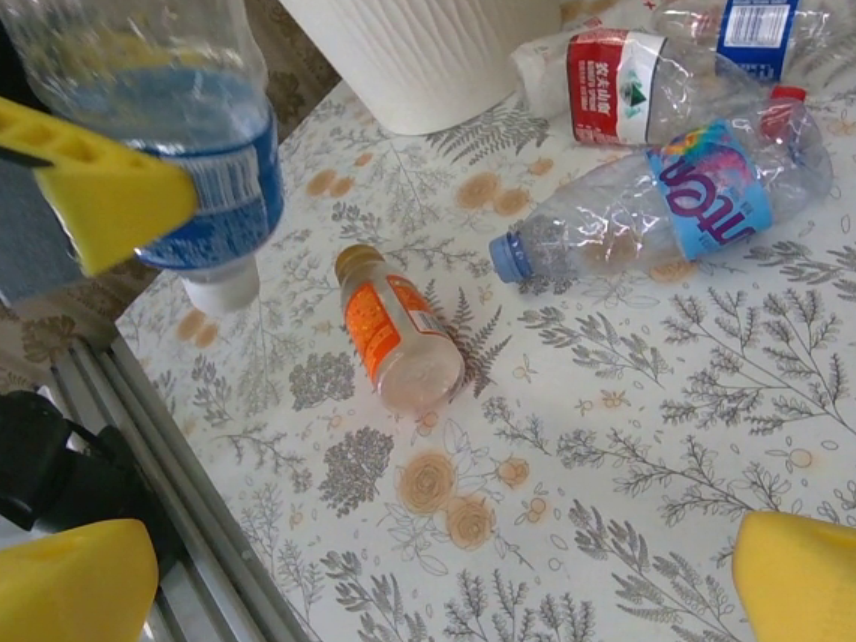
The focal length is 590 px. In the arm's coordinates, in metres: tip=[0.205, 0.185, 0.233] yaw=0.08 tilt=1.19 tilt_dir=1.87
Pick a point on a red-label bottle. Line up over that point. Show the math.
Red-label bottle: at (615, 83)
Going straight down, the gripper lands: below the image
Error right in the image ≈ 0.059 m
Error up in the image ≈ 0.345 m
Image right, in the arm's axes = (cos(yaw), sin(yaw)) = (cos(0.08), sin(0.08)) = (0.997, 0.080)
Image up, in the arm's axes = (-sin(yaw), cos(yaw)) = (-0.080, 0.997)
Move = error right · image right + error up · image up = 0.059 · (0.997, 0.080) + 0.345 · (-0.080, 0.997) = (0.031, 0.349) m
Goal = tip + move = (0.205, 0.185) + (0.031, 0.349) = (0.236, 0.534) m
Distance to move = √(0.031² + 0.349²) = 0.350 m
Lined up already (within 0.02 m)? 0.350 ≥ 0.02, so no
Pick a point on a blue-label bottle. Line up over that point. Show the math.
Blue-label bottle: at (763, 15)
Going straight down, the gripper lands: below the image
Error right in the image ≈ 0.153 m
Error up in the image ≈ 0.347 m
Image right, in the arm's axes = (cos(yaw), sin(yaw)) = (cos(0.08), sin(0.08)) = (0.997, 0.080)
Image up, in the arm's axes = (-sin(yaw), cos(yaw)) = (-0.080, 0.997)
Move = error right · image right + error up · image up = 0.153 · (0.997, 0.080) + 0.347 · (-0.080, 0.997) = (0.125, 0.358) m
Goal = tip + move = (0.205, 0.185) + (0.125, 0.358) = (0.330, 0.543) m
Distance to move = √(0.125² + 0.358²) = 0.379 m
Lined up already (within 0.02 m)? 0.379 ≥ 0.02, so no
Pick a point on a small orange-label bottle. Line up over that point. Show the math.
Small orange-label bottle: at (389, 330)
Going straight down, the gripper lands: below the image
Error right in the image ≈ -0.114 m
Error up in the image ≈ 0.195 m
Image right, in the arm's axes = (cos(yaw), sin(yaw)) = (cos(0.08), sin(0.08)) = (0.997, 0.080)
Image up, in the arm's axes = (-sin(yaw), cos(yaw)) = (-0.080, 0.997)
Move = error right · image right + error up · image up = -0.114 · (0.997, 0.080) + 0.195 · (-0.080, 0.997) = (-0.129, 0.185) m
Goal = tip + move = (0.205, 0.185) + (-0.129, 0.185) = (0.076, 0.370) m
Distance to move = √((-0.129)² + 0.185²) = 0.226 m
Lined up already (within 0.02 m)? 0.226 ≥ 0.02, so no
